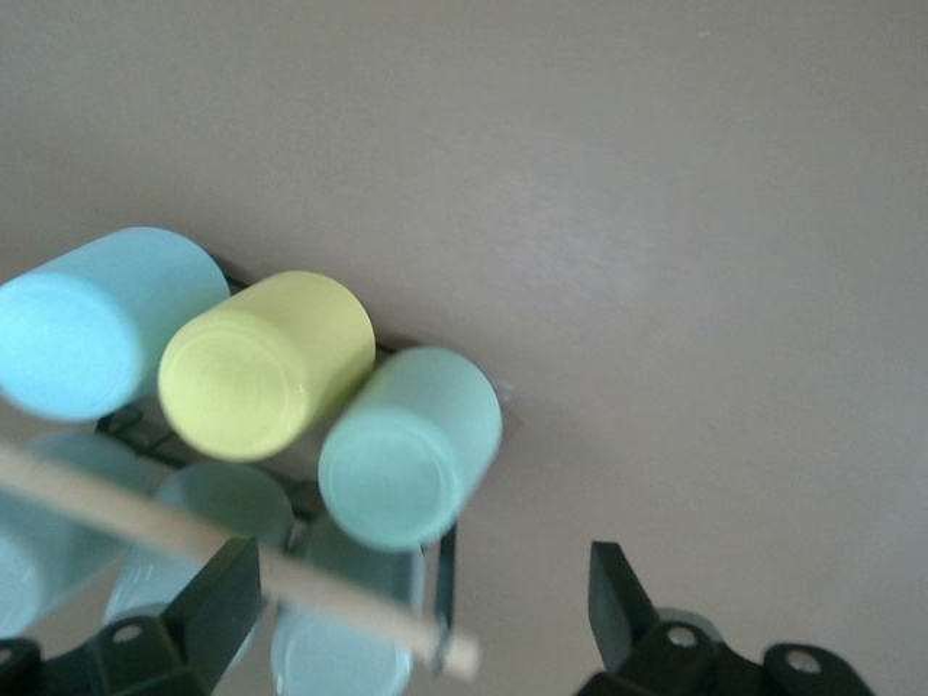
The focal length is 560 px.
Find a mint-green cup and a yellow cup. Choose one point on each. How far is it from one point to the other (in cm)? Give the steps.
Mint-green cup: at (415, 442), depth ≈ 21.7 cm
Yellow cup: at (260, 363), depth ≈ 20.5 cm
Gap across the image ≈ 6.4 cm
Depth gap = 21.7 - 20.5 = 1.2 cm
Total distance = √(gap across the image² + depth gap²) = √(6.4² + 1.2²) = 6.5 cm
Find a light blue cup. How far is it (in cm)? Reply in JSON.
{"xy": [89, 319], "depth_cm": 19.9}
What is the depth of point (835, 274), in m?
0.364
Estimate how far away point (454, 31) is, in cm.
33.9
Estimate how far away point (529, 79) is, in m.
0.344
